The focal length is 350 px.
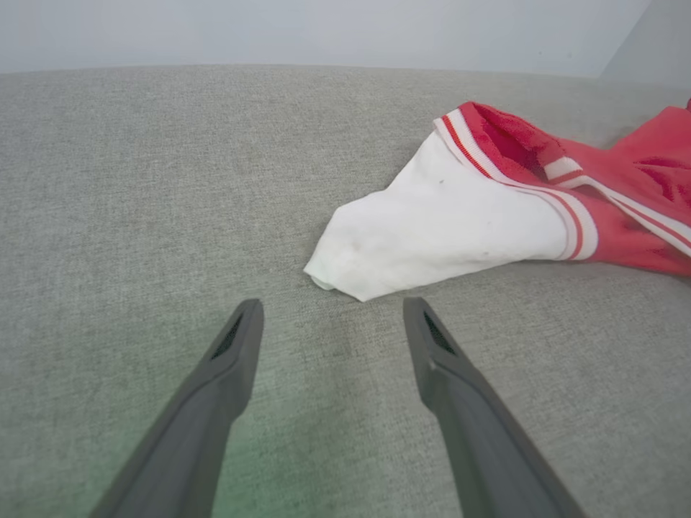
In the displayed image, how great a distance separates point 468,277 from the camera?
17.2 centimetres

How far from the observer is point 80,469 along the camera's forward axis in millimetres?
113

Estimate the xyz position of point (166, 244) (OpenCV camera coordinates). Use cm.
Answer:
(-8.6, -0.7, 16.7)

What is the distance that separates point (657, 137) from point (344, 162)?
0.750 ft

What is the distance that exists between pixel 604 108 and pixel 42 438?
42.5 centimetres

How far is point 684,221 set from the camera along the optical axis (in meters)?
0.19

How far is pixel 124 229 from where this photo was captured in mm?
171

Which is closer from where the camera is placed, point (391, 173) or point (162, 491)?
point (162, 491)

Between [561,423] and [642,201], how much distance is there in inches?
5.10

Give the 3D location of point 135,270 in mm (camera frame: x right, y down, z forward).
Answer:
(-95, 5, 157)

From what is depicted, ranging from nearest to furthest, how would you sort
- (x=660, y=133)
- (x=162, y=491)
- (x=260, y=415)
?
1. (x=162, y=491)
2. (x=260, y=415)
3. (x=660, y=133)

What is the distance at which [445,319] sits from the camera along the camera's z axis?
0.16 meters

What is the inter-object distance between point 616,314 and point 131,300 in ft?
0.74

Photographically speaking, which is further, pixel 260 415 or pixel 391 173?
pixel 391 173

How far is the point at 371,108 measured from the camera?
25.6 cm

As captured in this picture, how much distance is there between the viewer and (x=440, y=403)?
0.08 meters

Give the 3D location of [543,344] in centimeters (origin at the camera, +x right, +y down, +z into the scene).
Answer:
(8.8, 3.8, 15.8)

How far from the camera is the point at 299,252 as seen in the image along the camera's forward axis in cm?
17.1

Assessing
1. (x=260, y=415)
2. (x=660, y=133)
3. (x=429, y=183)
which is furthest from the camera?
(x=660, y=133)

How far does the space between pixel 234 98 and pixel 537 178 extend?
0.21m

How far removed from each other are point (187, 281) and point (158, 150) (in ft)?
0.33

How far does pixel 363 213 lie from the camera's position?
6.32 inches
